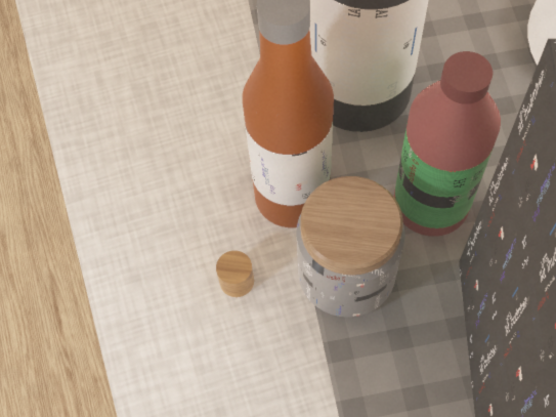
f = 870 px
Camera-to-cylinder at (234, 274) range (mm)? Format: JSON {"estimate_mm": 632}
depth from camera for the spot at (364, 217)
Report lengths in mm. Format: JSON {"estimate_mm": 574}
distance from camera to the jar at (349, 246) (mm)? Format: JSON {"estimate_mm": 565}
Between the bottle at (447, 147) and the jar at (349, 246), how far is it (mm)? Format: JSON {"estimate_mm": 90}
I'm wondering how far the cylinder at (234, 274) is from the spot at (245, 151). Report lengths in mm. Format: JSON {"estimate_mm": 123}
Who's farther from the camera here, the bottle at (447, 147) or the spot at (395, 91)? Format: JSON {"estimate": "spot at (395, 91)"}
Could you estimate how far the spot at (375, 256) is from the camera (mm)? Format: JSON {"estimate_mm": 561}
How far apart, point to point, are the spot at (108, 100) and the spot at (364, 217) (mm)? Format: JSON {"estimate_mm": 276}
